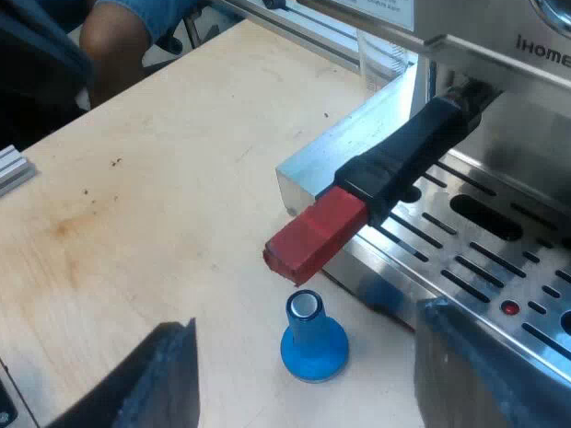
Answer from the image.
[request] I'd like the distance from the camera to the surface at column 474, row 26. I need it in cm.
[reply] 23.0
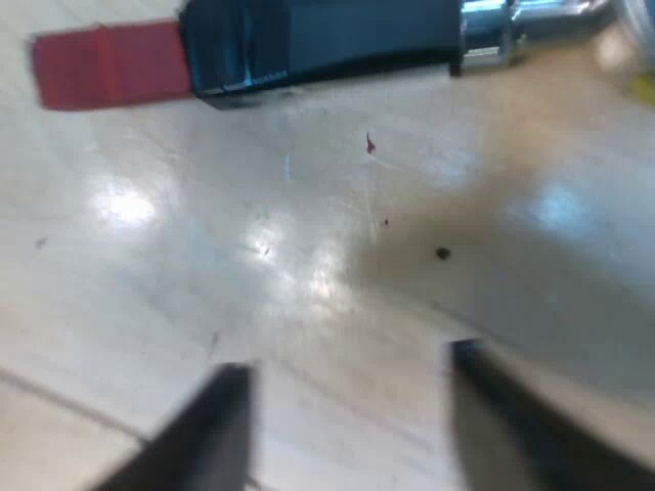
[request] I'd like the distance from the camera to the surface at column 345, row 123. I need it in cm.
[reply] 18.5
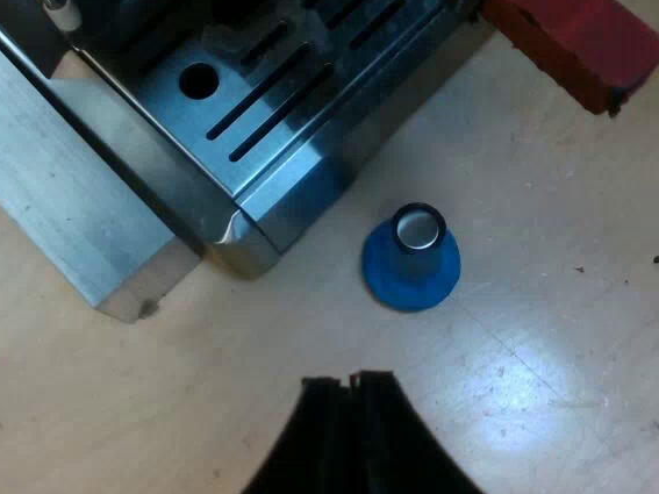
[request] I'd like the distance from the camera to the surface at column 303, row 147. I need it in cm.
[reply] 33.1
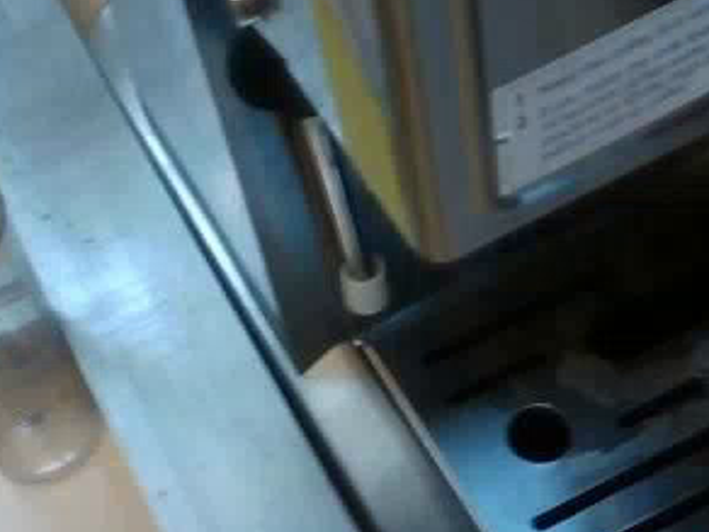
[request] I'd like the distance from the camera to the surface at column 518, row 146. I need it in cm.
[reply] 23.1
